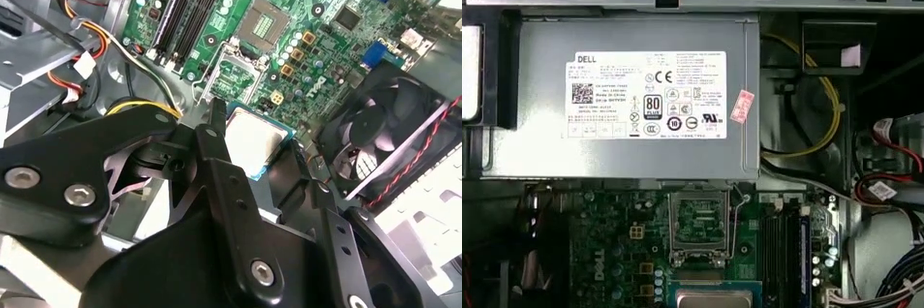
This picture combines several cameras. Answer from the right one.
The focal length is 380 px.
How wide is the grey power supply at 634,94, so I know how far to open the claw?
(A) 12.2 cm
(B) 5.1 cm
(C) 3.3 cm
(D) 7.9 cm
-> D
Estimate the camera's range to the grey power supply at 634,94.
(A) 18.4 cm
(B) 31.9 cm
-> A
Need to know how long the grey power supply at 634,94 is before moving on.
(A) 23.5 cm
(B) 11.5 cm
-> B
